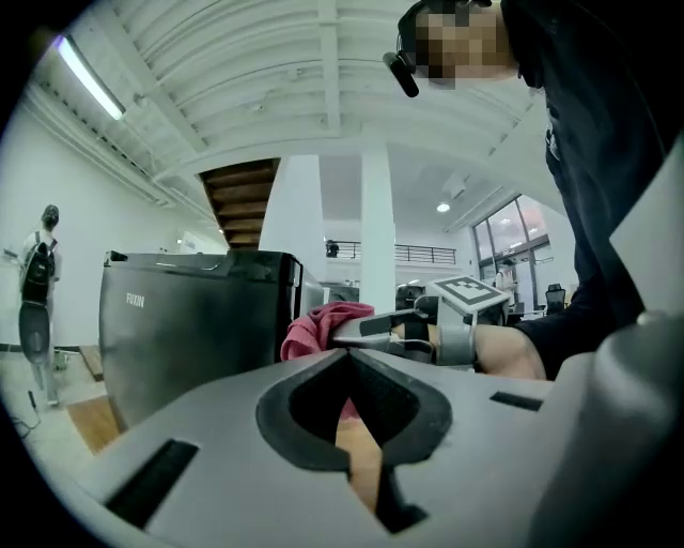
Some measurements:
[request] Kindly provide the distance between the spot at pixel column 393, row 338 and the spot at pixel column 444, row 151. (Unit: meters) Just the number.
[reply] 2.000
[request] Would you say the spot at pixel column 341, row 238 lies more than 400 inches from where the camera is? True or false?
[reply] False
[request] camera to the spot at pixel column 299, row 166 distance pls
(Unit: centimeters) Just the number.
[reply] 187.7
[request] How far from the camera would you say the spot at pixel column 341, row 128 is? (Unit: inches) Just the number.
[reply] 52.1
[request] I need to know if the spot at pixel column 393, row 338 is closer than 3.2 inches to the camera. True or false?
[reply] False
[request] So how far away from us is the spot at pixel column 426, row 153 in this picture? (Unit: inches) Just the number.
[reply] 54.0
